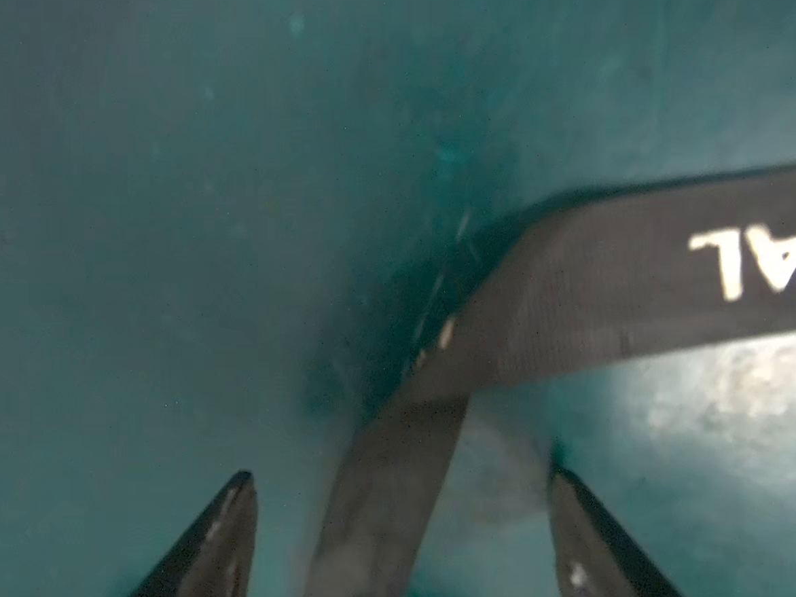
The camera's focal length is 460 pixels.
To reach the black ribbon at pixel (x=676, y=279), the hand has to go right.
The forward distance from the fingertips along the approach axis to the black ribbon at pixel (x=676, y=279) is 0.007 m.
As shown by the wrist cam, the gripper reaches the black ribbon at pixel (x=676, y=279) in aim by moving up.
